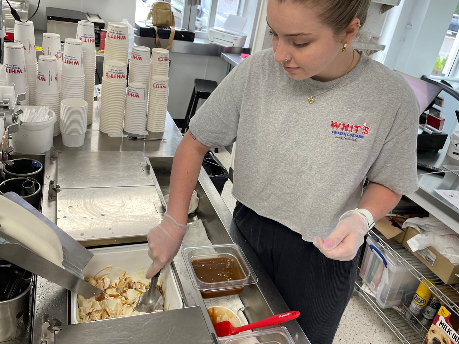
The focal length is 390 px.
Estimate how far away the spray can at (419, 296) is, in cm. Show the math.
Endpoints: (429, 280), (411, 319)
Physical size ≈ 25.5 cm
Size in the image = √((429 - 411)² + (319 - 280)²) = 43 px
Distance from the camera = focal length · physical size / size in the image = 390 · 25.5 / 43 = 231.3 cm
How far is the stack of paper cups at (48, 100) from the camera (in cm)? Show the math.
Endpoints: (54, 57), (54, 135)
Physical size ≈ 36.2 cm
Size in the image = 135 - 57 = 78 px
Distance from the camera = focal length · physical size / size in the image = 390 · 36.2 / 78 = 181.0 cm
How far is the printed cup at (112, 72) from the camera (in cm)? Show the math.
Endpoints: (103, 72), (126, 72)
Physical size ≈ 11.2 cm
Size in the image = 126 - 103 = 23 px
Distance from the camera = focal length · physical size / size in the image = 390 · 11.2 / 23 = 189.9 cm
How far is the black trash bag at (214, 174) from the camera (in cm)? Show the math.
Endpoints: (208, 150), (221, 194)
Physical size ≈ 30.0 cm
Size in the image = √((221 - 208)² + (194 - 150)²) = 46 px
Distance from the camera = focal length · physical size / size in the image = 390 · 30.0 / 46 = 254.3 cm
